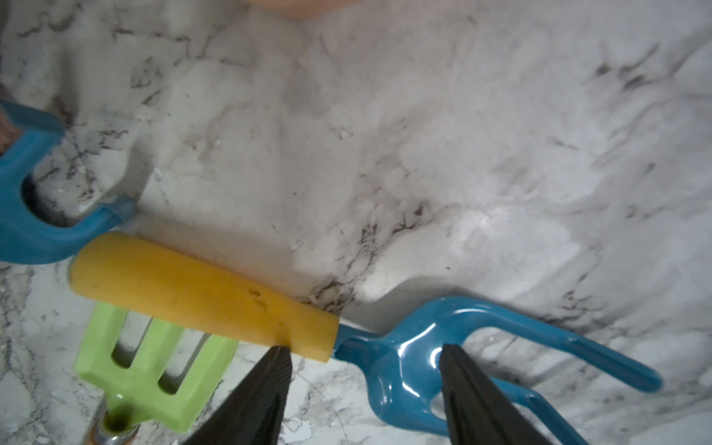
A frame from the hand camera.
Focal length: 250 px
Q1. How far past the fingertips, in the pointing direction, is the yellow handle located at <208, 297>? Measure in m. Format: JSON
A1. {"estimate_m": 0.011}

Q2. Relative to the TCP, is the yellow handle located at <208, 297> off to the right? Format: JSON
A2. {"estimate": false}

